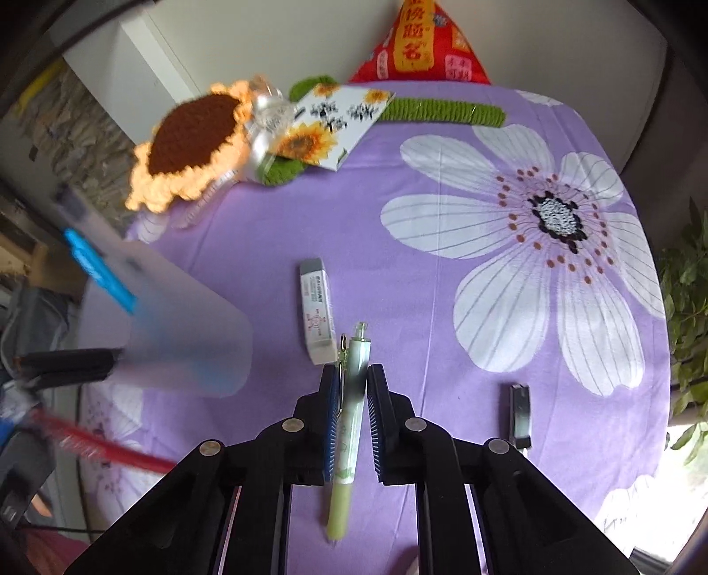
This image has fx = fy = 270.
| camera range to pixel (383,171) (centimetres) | 20 |
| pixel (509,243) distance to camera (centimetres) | 16 |
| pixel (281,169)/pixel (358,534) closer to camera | pixel (358,534) |
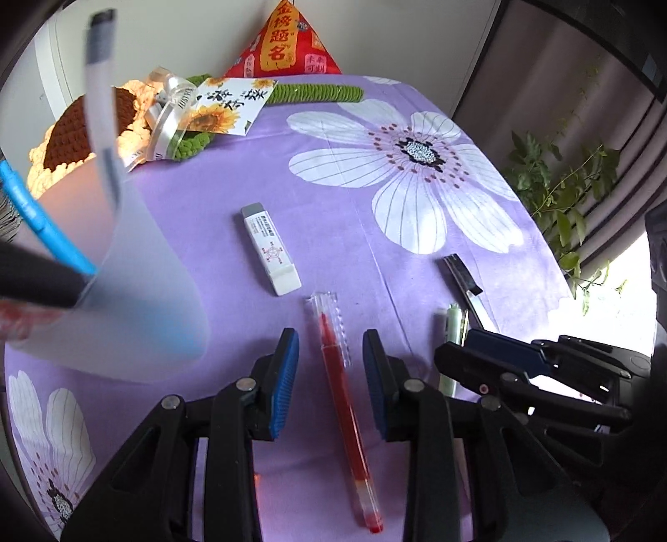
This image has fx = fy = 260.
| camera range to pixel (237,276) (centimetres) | 15 |
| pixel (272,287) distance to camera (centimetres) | 15 |
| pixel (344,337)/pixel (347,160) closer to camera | pixel (344,337) |
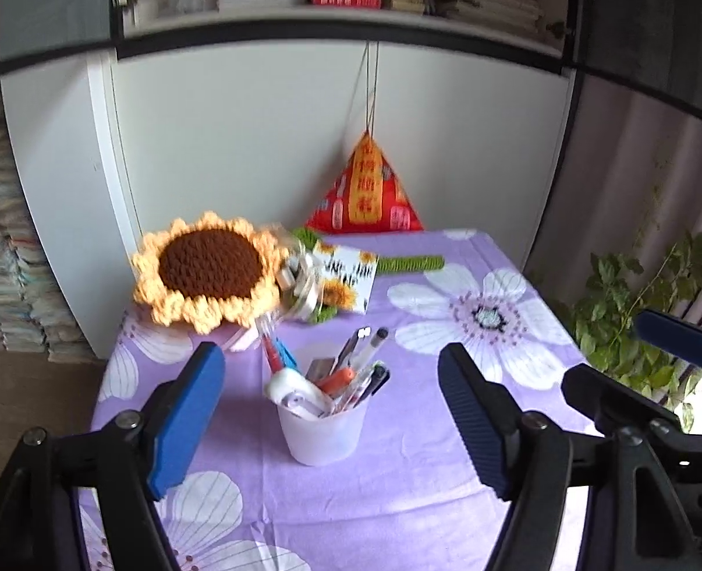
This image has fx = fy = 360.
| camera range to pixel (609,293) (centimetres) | 56 |
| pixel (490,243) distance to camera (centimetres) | 60 |
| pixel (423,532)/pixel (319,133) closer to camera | pixel (423,532) |
